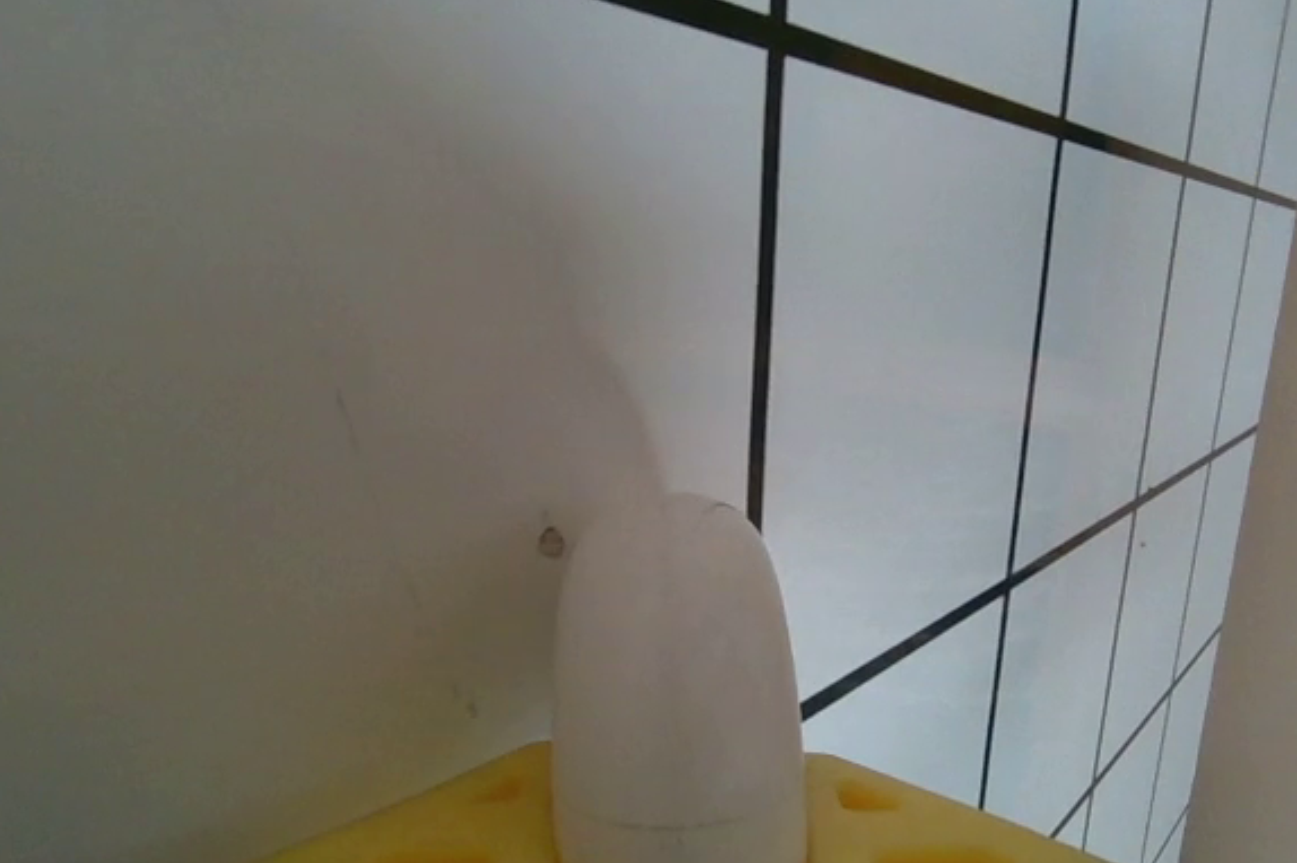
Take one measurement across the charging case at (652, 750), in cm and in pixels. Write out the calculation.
Real span ≈ 2.0 cm
Opposite edges: (552, 750), (801, 750)
Span in pixels = 801 - 552 = 249 px
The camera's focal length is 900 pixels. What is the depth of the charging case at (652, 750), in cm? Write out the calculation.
Distance = focal length * real span / span in pixels = 900 * 2.0 / 249 = 7.2 cm
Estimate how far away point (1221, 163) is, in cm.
28.3
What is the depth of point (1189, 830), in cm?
53.0
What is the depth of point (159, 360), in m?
0.067
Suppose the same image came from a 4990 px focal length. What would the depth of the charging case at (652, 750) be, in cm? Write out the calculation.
Distance = focal length * real span / span in pixels = 4990 * 2.0 / 249 = 40.1 cm
